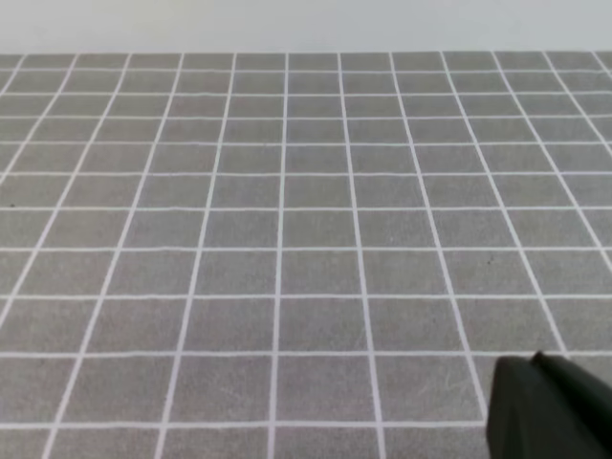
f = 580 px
Which is closest to the camera between the spot at (511, 217) and the spot at (337, 337)?
a) the spot at (511, 217) b) the spot at (337, 337)
b
The spot at (339, 176) — depth?
a) 11.4 in b) 18.6 in
b
Find which of the spot at (520, 191) and the spot at (154, 404) lies farther from the camera.
a) the spot at (520, 191) b) the spot at (154, 404)
a
nearer the camera? the spot at (514, 65) or the spot at (365, 335)
a) the spot at (365, 335) b) the spot at (514, 65)
a
I want to know how far the spot at (520, 191) is from the spot at (337, 337).
a) 36.5 in b) 13.6 in c) 22.3 in d) 8.3 in
d
